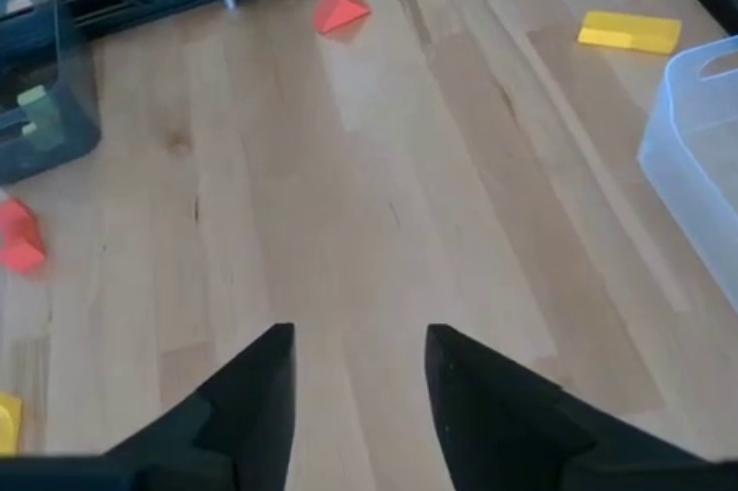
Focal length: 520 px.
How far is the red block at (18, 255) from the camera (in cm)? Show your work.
Physical size: about 3.7 cm
Edge pixels: (1, 263), (41, 247)
Size in pixels = sqrt((41 - 1)^2 + (263 - 247)^2) = 43 px
Depth = focal length * physical size / size in pixels = 520 * 3.7 / 43 = 44.7 cm
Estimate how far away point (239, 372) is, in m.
0.082
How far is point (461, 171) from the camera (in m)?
0.426
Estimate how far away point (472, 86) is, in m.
0.464
